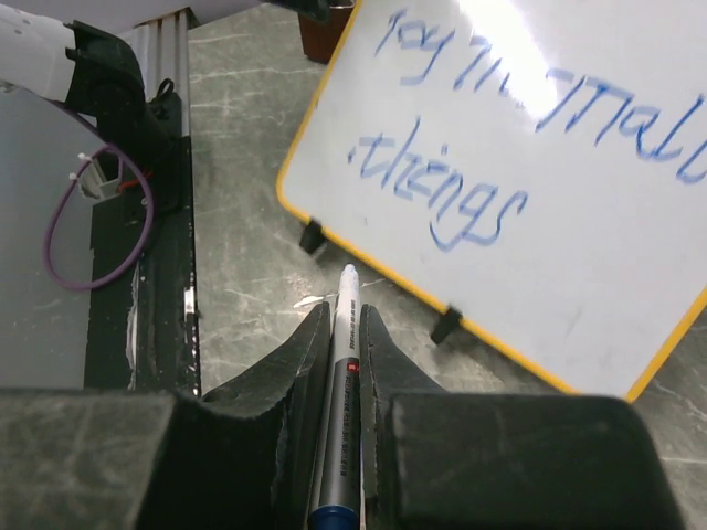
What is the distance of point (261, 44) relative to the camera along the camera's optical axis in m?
0.611

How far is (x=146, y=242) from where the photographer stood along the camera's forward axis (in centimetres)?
47.6

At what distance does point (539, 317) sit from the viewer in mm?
307

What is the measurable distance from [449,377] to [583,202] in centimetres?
17.1

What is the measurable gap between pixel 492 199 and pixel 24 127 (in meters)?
0.681

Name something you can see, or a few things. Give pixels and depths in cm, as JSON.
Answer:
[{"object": "marker", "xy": [339, 420], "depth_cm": 10.4}]

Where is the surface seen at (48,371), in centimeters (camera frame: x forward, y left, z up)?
(43.4, 31.8, -11.0)

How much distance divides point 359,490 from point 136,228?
489 millimetres

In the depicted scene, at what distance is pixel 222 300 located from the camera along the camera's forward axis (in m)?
0.435

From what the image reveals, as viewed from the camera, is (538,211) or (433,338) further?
(433,338)

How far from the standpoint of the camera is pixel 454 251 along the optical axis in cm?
33.9

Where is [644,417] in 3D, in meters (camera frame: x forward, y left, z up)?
(0.319, -0.209, -0.115)

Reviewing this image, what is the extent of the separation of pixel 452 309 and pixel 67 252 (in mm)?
447

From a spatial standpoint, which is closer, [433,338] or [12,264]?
[433,338]

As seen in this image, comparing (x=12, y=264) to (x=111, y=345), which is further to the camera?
(x=12, y=264)

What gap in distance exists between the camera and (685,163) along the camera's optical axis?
0.256 metres

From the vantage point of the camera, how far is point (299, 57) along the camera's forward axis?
581 mm

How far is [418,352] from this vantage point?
0.374 metres
